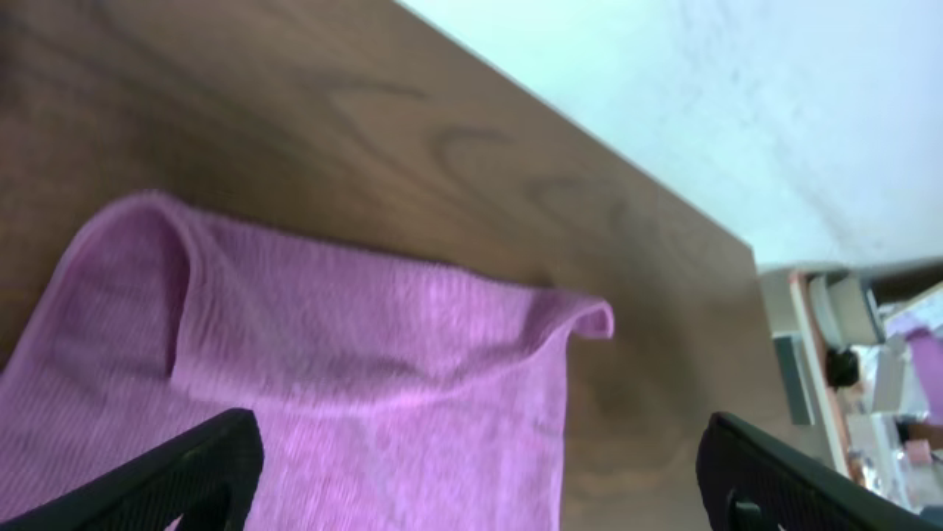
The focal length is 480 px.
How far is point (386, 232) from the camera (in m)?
0.28
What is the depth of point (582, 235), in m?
0.45
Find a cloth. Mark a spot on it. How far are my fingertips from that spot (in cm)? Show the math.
Where the fingertips would meet: at (470, 436), depth ≈ 9.5 cm
Cloth: at (391, 359), depth ≈ 25.5 cm
Forward = object depth − fingertip depth = 25.5 − 9.5 = 16.0 cm
Right of the fingertips ≈ -4.4 cm
Down from the fingertips ≈ 1.5 cm
Total distance = √(forward² + right² + down²) = √(16.0² + (-4.4)² + 1.5²) = 16.7 cm
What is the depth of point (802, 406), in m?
1.08
